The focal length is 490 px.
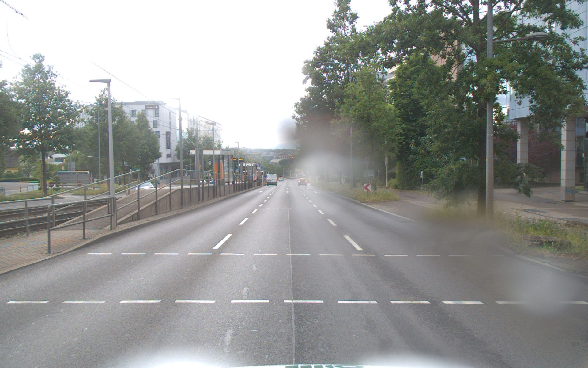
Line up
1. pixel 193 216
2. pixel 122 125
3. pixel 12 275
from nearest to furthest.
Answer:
pixel 12 275 < pixel 193 216 < pixel 122 125

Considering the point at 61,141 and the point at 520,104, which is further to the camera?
the point at 61,141

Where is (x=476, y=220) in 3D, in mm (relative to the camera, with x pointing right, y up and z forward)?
(5761, -1223, 16024)

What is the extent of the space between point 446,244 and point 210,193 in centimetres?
2302

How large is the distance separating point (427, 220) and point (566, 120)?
5732mm

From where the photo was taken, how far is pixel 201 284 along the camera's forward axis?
7392 millimetres

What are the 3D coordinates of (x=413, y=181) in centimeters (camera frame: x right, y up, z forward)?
(1167, -5, 5025)

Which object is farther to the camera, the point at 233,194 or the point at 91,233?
the point at 233,194

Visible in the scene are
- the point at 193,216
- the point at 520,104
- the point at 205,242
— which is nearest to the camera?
the point at 205,242

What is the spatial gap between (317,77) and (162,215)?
26.8 meters

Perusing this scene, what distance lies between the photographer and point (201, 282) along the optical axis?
24.4 ft

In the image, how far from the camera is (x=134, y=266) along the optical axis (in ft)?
29.2

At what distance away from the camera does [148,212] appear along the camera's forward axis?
18.5 meters

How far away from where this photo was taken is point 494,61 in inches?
510

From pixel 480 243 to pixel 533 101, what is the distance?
16.9 ft

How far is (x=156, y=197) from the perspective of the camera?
68.8ft

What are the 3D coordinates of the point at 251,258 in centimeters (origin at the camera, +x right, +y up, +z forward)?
(-97, -150, 1010)

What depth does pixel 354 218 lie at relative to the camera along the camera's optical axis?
2115cm

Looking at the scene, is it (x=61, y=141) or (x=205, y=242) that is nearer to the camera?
(x=205, y=242)

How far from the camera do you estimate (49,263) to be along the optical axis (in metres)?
9.14

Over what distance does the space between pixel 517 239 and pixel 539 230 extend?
5.81 feet

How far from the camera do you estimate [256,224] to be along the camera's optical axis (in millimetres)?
17435

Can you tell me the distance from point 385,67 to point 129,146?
2713 inches
